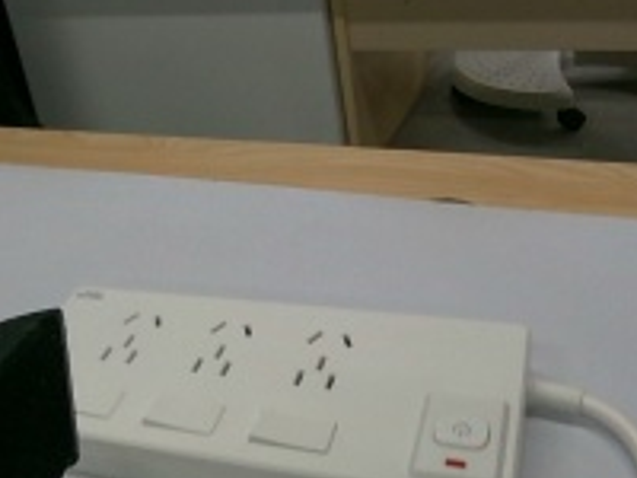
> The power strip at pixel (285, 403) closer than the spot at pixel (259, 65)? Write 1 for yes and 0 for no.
1
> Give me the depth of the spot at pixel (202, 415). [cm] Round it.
The camera is 25 cm from the spot at pixel (202, 415).
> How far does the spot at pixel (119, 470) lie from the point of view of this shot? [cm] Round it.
26 cm or so.
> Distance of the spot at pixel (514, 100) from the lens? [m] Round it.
The camera is 1.82 m from the spot at pixel (514, 100).
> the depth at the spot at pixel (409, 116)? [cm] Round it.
It's about 197 cm away.
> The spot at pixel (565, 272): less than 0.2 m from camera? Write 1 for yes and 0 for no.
0
